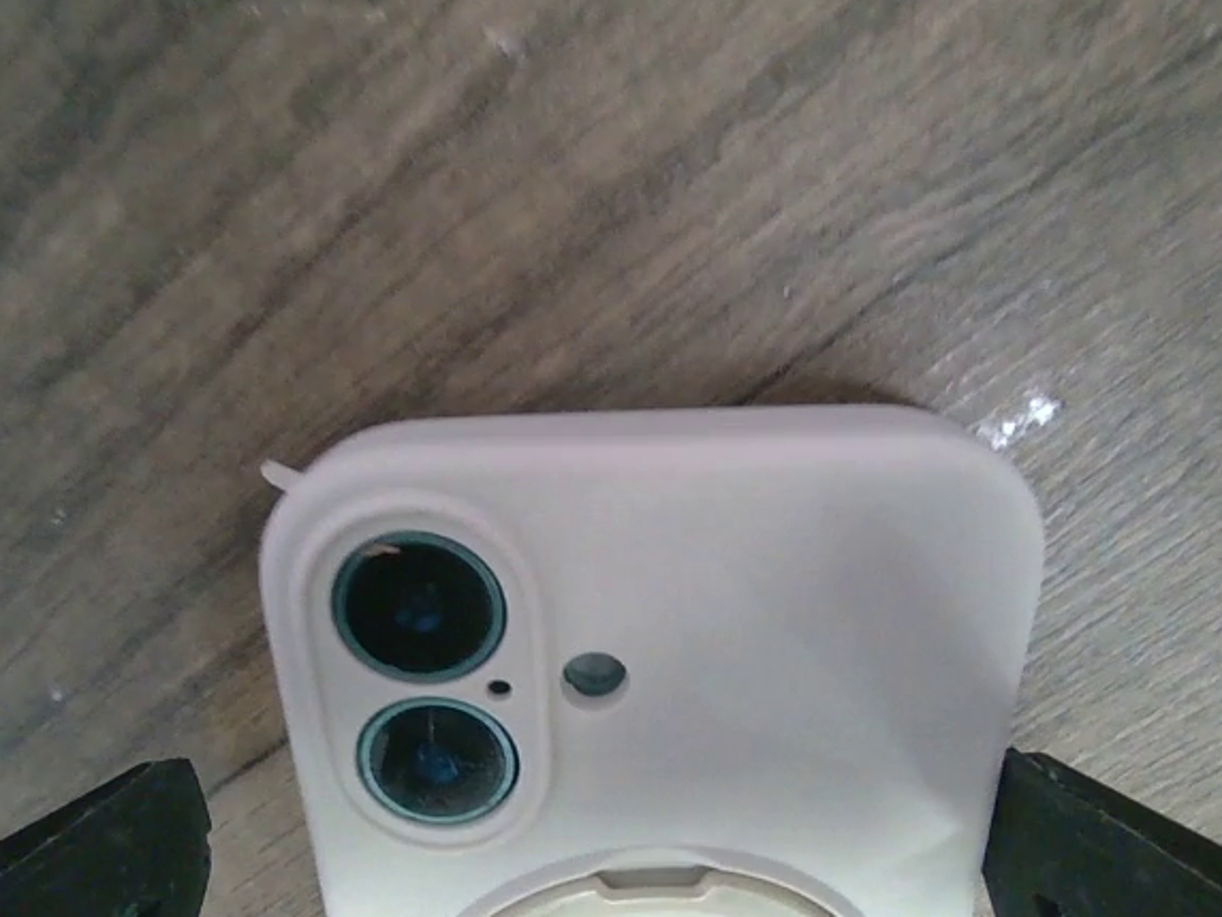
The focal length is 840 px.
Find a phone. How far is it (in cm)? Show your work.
Position in the image: (648, 687)
Endpoints: (285, 706), (1013, 706)
Apparent size = 1013 - 285 = 728 px
True size ≈ 7.3 cm
Depth = focal length · true size / apparent size = 840 · 7.3 / 728 = 8.4 cm
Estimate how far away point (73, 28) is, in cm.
7.3
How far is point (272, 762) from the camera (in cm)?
10.2
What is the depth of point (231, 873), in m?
0.108
